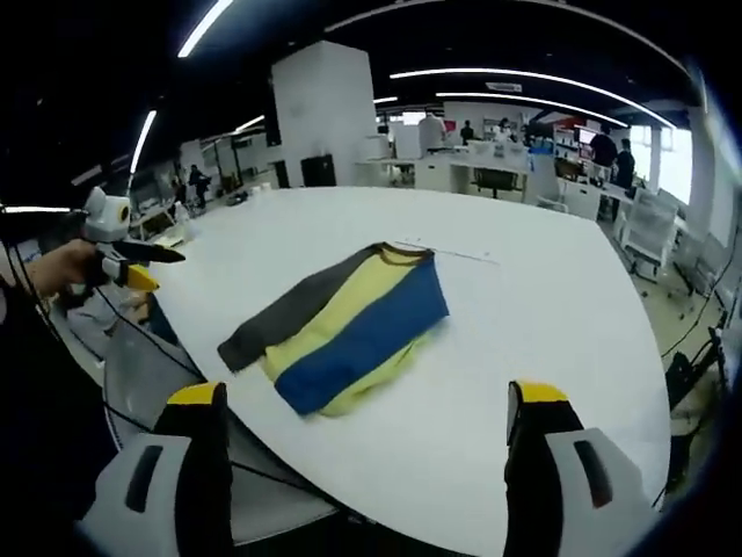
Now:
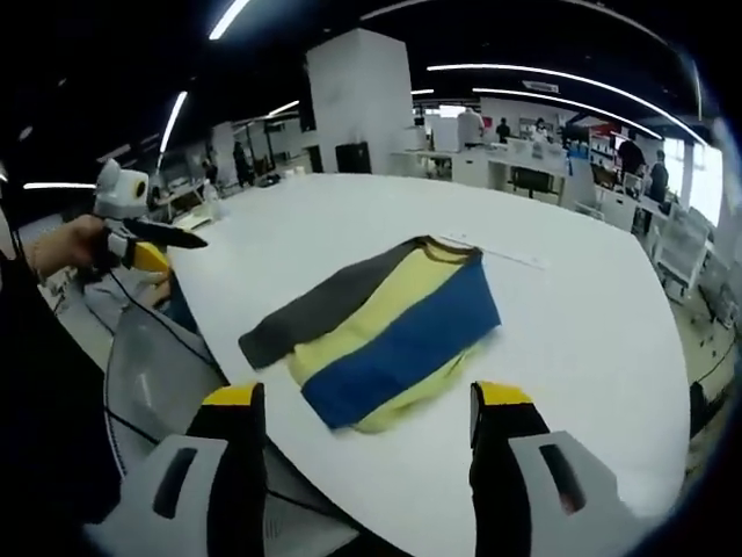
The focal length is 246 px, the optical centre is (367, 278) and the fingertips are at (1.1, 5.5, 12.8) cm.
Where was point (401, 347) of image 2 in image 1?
[359, 342]
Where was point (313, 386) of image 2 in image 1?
[283, 381]
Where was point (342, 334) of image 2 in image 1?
[306, 336]
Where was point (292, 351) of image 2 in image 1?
[264, 353]
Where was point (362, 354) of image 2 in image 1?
[324, 351]
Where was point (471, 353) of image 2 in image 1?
[421, 342]
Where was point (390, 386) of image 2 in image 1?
[348, 376]
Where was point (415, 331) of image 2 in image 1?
[371, 327]
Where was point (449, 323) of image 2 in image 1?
[401, 317]
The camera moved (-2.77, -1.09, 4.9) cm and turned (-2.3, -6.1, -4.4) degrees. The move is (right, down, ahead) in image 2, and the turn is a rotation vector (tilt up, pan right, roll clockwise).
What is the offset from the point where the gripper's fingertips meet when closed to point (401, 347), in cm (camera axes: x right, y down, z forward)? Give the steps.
Match in image 1: (359, 342)
Lens distortion: too large to triangulate
Depth by eye ≈ 32.8 cm
Right of the camera ≈ 4.8 cm
Down from the camera ≈ 9.5 cm
Offset = (right, down, depth) − fingertips = (4.8, 9.5, 32.8) − (1.1, 5.5, 12.8) = (3.7, 4.0, 20.0) cm
Between the fingers? no
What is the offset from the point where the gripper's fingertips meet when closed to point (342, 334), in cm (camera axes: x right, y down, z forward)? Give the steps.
Match in image 1: (306, 336)
Lens distortion: small
With the camera's turn undone = (306, 336) rotated by (2.3, 6.1, 4.4) degrees = (330, 321)
Parallax in y = 321 − 334 = -13 px
Pixels from centre = 321 − 278 = 43 px
Depth = (focal length × move down − pixels from centre × move ahead) ÷ parallax = (246 × (-1.09) − 43 × 4.9) ÷ (-13) = (-268.14 − 210.7) ÷ (-13) = -478.84 ÷ (-13) = 36.8 cm
Right of the camera ≈ -3.7 cm
Down from the camera ≈ 8.6 cm
Offset = (right, down, depth) − fingertips = (-3.7, 8.6, 36.8) − (1.1, 5.5, 12.8) = (-4.8, 3.1, 24.0) cm
Between the fingers? no
